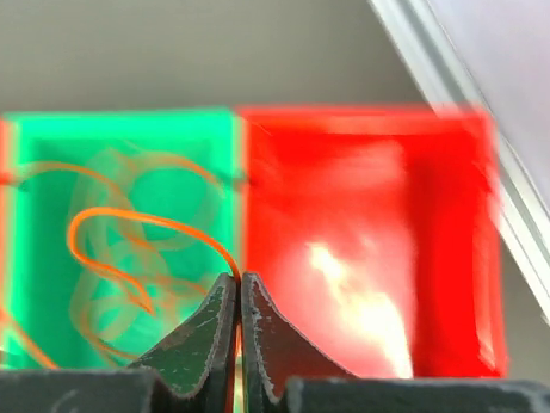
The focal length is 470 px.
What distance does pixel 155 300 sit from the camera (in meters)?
0.298

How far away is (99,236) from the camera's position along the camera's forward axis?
0.985 ft

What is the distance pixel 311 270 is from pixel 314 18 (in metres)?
0.169

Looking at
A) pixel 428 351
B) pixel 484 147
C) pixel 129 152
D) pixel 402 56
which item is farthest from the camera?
pixel 402 56

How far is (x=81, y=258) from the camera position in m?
0.292

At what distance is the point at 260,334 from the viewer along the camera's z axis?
3.66 inches

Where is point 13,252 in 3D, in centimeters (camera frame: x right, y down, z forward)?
(-13.6, 2.4, 23.4)

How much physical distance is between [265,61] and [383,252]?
148mm

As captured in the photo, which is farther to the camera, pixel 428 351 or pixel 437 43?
pixel 437 43

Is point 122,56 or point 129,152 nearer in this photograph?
point 129,152

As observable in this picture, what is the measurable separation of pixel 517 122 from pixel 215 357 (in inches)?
12.04

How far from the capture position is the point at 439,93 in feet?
1.035

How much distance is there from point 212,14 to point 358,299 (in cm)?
21.4

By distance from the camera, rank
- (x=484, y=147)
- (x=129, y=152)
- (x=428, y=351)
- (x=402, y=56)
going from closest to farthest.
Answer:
1. (x=484, y=147)
2. (x=129, y=152)
3. (x=428, y=351)
4. (x=402, y=56)

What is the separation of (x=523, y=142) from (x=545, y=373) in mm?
149

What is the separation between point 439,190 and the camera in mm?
294

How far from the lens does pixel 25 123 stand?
23.5 cm

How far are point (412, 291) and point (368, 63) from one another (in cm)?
15.1

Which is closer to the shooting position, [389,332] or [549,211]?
[389,332]

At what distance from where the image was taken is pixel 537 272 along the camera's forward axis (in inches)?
12.67

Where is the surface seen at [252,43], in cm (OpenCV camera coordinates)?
(-1.6, -11.0, 31.9)

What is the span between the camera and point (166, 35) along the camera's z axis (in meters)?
0.323

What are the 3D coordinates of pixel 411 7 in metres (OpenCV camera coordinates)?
(0.094, -0.138, 0.331)
